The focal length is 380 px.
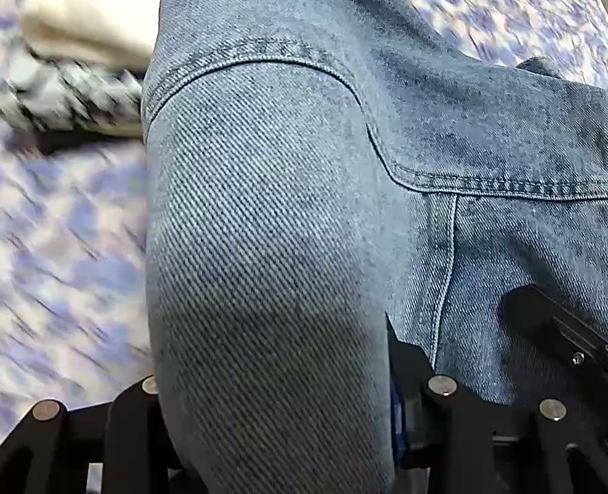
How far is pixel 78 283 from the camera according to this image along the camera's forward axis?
1.207 feet

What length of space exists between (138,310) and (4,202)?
0.739ft

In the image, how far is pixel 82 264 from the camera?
0.372 metres

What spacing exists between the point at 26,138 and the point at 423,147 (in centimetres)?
46.3

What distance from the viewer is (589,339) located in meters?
0.126

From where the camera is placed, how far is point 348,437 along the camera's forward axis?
0.065 meters

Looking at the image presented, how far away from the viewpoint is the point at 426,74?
0.175m

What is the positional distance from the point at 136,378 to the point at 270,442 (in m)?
0.367

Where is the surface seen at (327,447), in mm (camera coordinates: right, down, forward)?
(5, 37, 63)

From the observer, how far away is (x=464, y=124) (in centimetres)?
17.3

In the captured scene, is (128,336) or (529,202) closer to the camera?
(529,202)

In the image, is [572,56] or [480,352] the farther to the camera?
[572,56]

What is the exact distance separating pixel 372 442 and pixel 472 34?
0.636 meters

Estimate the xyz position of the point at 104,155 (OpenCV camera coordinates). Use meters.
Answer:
(-0.235, -0.104, 0.393)

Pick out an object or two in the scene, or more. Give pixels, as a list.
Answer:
- folded blue denim garment (295, 183)

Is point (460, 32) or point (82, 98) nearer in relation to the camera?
point (82, 98)

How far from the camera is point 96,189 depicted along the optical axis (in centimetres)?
38.6

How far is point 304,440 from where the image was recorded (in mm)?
62
